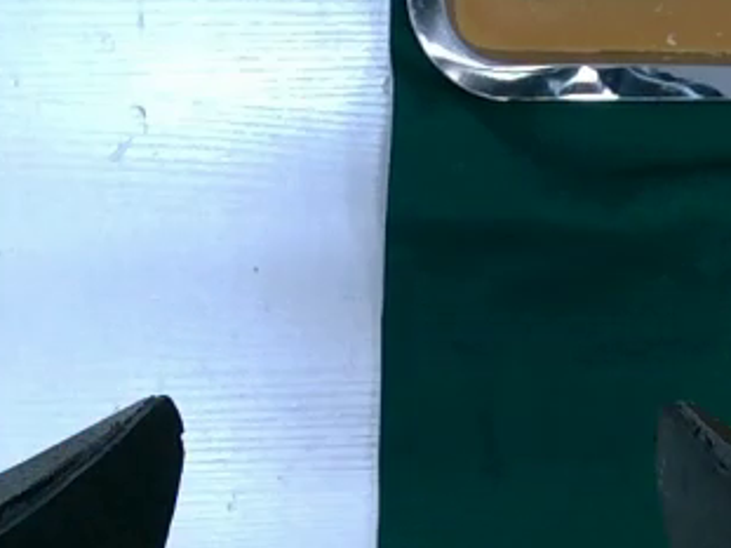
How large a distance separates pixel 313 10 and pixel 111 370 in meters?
0.15

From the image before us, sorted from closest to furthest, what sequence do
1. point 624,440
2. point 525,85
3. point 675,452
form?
point 675,452, point 525,85, point 624,440

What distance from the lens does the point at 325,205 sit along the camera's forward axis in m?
0.35

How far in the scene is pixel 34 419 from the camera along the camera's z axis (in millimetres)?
355

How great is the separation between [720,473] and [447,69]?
242 mm

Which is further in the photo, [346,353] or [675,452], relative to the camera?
[346,353]

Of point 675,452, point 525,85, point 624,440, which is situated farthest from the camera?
point 624,440

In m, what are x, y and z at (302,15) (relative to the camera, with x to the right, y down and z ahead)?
(-0.022, -0.092, 0.339)

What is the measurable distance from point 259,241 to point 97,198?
0.195 ft

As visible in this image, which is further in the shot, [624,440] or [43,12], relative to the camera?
[624,440]

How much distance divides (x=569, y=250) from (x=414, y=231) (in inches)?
2.33

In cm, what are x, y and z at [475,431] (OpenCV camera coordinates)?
(4.4, 6.2, 36.1)

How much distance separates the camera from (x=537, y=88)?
1.098ft

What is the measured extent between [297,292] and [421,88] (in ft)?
0.29

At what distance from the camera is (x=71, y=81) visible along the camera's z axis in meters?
0.34

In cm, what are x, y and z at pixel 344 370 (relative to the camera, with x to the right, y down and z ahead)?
(-0.8, 3.7, 35.8)

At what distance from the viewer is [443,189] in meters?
0.34

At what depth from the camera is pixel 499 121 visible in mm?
337

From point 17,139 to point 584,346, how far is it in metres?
0.22

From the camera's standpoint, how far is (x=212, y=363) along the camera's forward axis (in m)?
0.36

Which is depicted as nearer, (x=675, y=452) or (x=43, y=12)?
(x=675, y=452)

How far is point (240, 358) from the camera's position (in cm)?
35.6

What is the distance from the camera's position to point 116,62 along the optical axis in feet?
1.11
